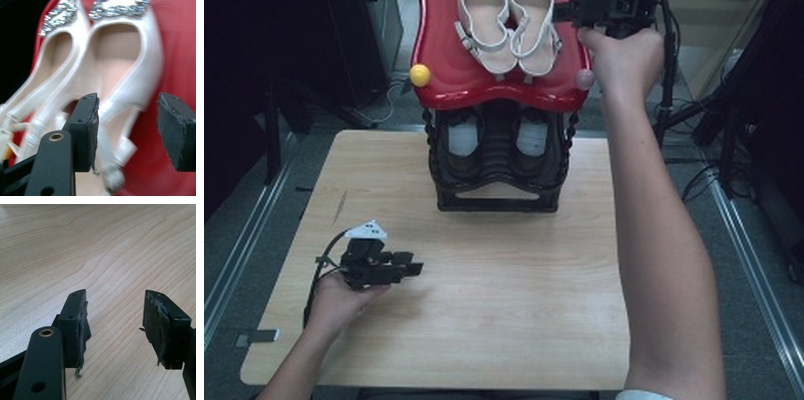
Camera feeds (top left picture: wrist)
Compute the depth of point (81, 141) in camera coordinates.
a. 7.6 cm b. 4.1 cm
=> a.
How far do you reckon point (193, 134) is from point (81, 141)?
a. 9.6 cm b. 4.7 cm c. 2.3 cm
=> b.
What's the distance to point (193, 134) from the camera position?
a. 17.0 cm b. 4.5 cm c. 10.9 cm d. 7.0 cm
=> d.
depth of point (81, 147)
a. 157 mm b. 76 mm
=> b.
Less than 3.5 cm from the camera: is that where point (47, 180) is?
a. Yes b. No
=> b.
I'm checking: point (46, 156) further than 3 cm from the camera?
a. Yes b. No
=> a.
